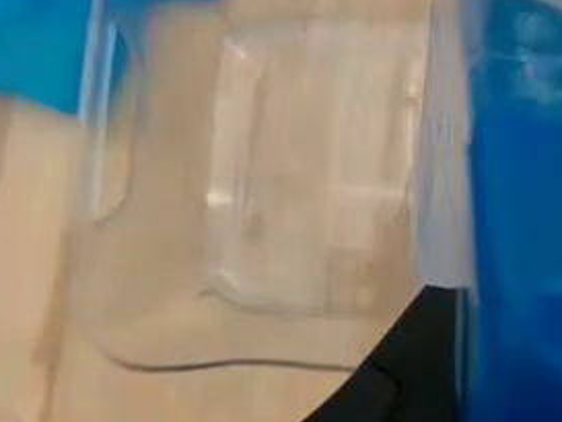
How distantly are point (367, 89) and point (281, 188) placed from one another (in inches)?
2.56

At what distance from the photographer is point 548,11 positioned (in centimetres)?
8.1

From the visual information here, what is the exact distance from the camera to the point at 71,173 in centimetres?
35.3

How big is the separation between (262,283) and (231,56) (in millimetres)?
114

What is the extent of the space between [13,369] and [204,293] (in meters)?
0.099

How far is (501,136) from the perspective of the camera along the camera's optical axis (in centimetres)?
6.2

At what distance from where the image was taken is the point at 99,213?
0.350 m

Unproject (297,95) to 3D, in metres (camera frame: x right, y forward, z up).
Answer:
(0.009, 0.335, 0.057)

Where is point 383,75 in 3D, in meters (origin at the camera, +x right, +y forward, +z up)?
(0.052, 0.327, 0.068)

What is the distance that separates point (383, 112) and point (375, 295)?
90 mm

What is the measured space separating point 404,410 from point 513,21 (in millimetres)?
50

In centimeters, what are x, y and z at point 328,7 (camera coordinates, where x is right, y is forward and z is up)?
(2.4, 33.4, 10.3)

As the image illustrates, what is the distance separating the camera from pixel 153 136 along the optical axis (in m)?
0.347

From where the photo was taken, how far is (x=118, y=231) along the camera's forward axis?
1.140 feet

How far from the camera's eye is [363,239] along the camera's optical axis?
32.5 cm

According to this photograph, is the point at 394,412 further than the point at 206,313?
No

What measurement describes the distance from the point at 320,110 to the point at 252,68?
40 millimetres

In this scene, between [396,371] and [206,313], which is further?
[206,313]

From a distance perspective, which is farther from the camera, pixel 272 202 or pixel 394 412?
pixel 272 202

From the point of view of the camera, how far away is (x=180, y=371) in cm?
33.9

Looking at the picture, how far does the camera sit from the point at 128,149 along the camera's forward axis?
1.144 ft
